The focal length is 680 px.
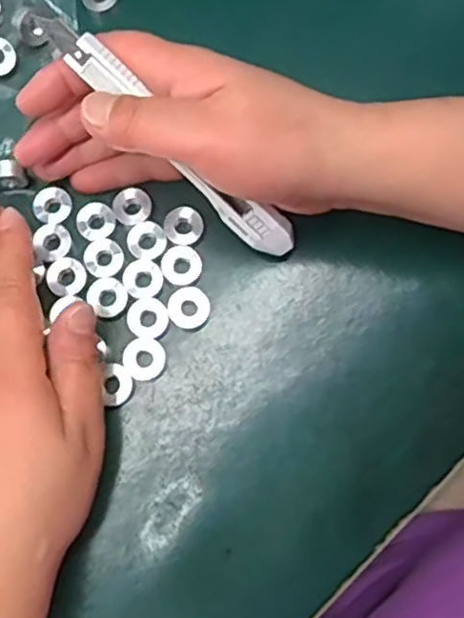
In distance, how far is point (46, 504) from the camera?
0.822 ft

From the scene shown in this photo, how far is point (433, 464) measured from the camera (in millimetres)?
301

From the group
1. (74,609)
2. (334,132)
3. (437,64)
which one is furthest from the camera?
(437,64)

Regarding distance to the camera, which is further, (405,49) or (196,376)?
(405,49)

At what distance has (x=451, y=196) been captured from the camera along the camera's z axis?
0.267m

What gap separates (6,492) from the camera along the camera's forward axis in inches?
9.61

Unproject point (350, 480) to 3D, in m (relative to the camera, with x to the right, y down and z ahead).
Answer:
(0.049, 0.072, 0.299)

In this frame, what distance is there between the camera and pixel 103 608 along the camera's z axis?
28.5 centimetres

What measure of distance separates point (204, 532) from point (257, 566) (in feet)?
0.082

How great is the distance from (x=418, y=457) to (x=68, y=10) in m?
0.264

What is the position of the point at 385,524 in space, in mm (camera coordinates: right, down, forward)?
(63, 89, 297)

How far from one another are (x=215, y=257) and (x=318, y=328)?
5.6cm

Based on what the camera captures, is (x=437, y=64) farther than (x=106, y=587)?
Yes

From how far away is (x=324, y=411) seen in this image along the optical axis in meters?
0.304

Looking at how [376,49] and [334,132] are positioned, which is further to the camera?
[376,49]

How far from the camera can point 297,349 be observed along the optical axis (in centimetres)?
30.9

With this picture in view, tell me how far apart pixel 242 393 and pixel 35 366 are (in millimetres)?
93

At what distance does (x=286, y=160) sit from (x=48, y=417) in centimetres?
13.0

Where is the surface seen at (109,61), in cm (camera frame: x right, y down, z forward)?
(-4.8, -9.7, 25.9)

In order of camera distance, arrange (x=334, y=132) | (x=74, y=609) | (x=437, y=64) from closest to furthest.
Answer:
1. (x=334, y=132)
2. (x=74, y=609)
3. (x=437, y=64)

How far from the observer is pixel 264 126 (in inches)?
9.67

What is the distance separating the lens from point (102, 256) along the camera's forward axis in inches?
12.10

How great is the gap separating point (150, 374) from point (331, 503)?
93mm
